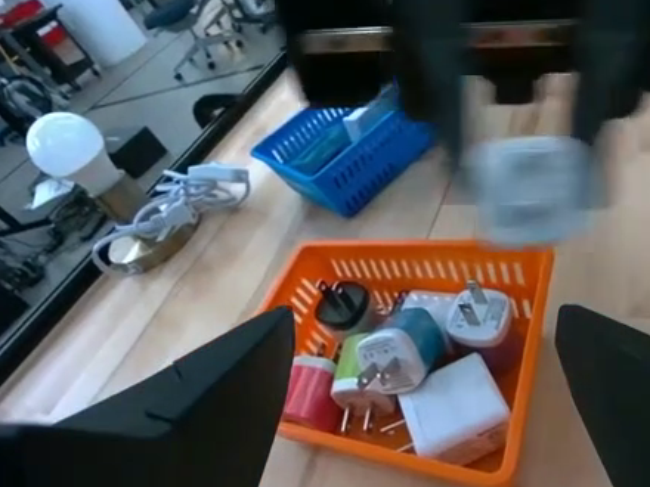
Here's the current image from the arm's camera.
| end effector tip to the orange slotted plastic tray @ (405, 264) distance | 16 cm. |
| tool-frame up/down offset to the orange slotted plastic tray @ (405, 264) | 5 cm down. |
